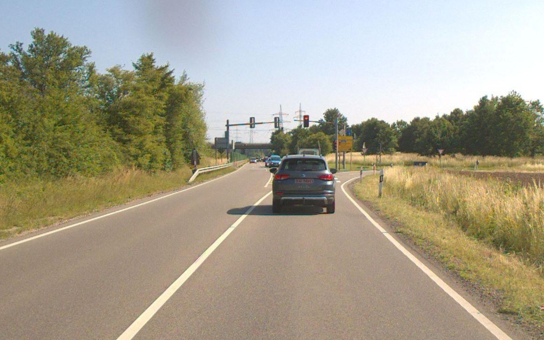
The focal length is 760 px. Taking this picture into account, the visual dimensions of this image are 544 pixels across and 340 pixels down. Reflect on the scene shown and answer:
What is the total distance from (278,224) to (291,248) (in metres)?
4.55

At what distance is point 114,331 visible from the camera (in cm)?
672

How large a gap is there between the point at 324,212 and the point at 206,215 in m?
3.46

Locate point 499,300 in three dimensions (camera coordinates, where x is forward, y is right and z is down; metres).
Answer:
(8.31, 2.53, 1.38)

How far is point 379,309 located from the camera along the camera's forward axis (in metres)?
7.71

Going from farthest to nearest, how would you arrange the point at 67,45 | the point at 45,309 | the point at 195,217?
the point at 67,45
the point at 195,217
the point at 45,309

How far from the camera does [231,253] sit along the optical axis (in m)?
12.3

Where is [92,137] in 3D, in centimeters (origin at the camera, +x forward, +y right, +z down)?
(3187, -744, -130)

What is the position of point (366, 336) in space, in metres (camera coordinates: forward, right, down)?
(6.60, 0.83, 1.39)

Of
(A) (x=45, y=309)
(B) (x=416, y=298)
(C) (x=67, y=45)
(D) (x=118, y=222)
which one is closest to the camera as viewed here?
(A) (x=45, y=309)

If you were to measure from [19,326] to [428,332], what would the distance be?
12.0ft

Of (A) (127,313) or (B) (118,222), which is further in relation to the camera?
(B) (118,222)

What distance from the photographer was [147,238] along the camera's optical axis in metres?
14.3

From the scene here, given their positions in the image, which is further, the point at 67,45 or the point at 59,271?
the point at 67,45

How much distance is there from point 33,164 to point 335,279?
61.4ft

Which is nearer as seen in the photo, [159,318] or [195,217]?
[159,318]

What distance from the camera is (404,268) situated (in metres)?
10.7

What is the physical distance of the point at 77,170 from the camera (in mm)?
28454

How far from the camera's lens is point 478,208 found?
18.6 metres

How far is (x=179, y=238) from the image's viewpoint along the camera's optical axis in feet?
47.9

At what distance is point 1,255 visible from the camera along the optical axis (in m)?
11.8

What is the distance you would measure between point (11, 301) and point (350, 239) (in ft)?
24.7

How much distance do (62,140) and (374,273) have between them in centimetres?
2098
